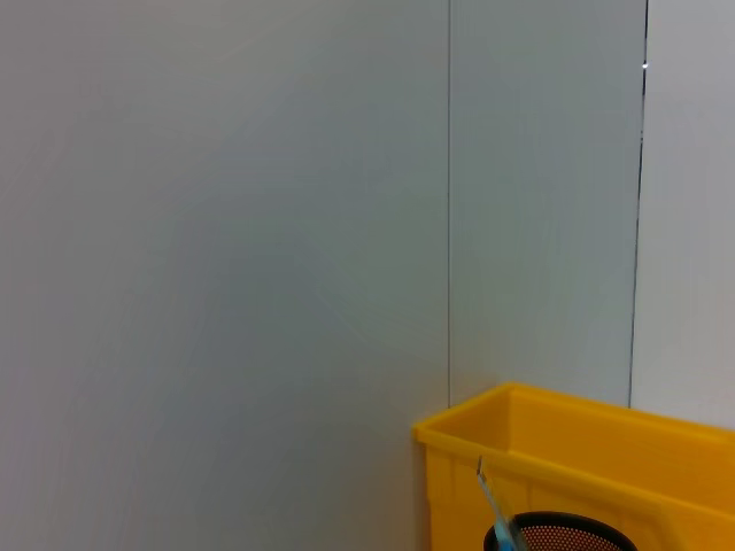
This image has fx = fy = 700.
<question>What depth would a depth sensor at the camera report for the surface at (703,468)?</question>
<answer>roughly 514 mm</answer>
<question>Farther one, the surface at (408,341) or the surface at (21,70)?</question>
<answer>the surface at (408,341)</answer>
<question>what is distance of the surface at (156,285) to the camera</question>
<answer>roughly 346 mm</answer>
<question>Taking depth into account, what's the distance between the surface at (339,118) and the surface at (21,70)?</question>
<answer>roughly 190 mm</answer>
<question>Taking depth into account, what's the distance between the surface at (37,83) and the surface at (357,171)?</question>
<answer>roughly 205 mm</answer>
